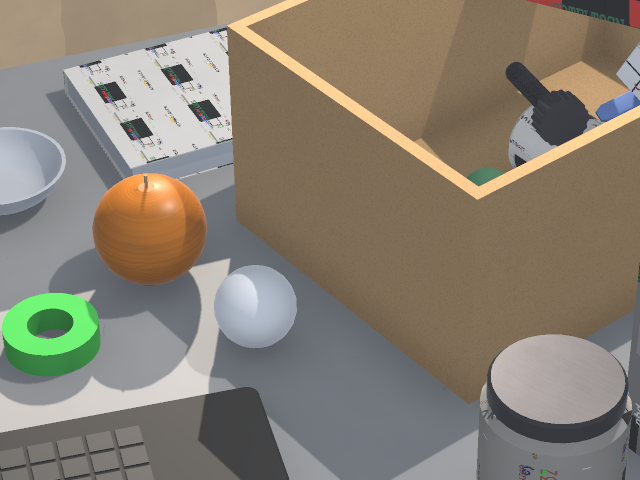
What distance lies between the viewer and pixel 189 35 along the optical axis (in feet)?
5.642

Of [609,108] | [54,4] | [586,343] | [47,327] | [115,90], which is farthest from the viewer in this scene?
[54,4]

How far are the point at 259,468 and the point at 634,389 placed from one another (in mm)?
242

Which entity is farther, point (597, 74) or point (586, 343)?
point (597, 74)

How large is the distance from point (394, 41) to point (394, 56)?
0.013m

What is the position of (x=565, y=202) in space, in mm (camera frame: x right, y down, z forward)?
(158, -24, 1311)

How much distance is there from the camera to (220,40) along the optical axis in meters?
1.669

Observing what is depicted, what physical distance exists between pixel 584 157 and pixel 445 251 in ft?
0.351

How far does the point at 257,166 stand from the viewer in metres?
1.457

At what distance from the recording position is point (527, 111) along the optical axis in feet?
4.957

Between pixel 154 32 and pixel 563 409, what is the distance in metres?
0.870

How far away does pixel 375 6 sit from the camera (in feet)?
4.870

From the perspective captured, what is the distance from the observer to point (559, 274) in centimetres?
134.7

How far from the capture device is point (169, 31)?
6.331 feet

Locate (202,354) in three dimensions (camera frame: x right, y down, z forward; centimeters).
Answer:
(-8.1, 7.9, 139.8)

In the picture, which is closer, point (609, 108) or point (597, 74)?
point (609, 108)

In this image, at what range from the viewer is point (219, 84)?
5.307 feet
